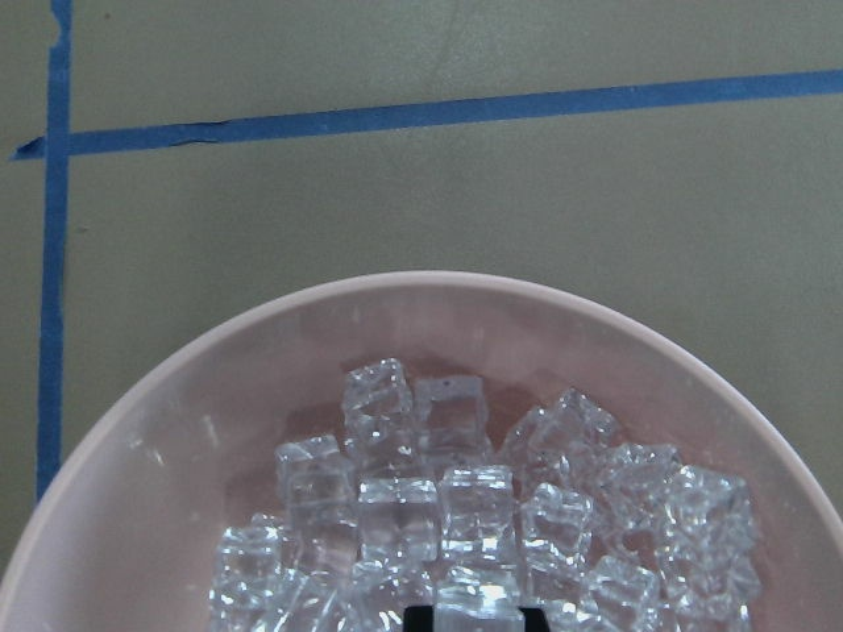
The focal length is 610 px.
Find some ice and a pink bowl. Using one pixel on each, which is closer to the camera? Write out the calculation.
Ice: pixel (399, 507), depth ~ 19.6 cm
Pink bowl: pixel (115, 552), depth ~ 16.3 cm
Depths: 16.3 < 19.6
Closer: pink bowl
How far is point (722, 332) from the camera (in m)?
0.24
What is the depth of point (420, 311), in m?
0.16
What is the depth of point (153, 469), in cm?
16.3
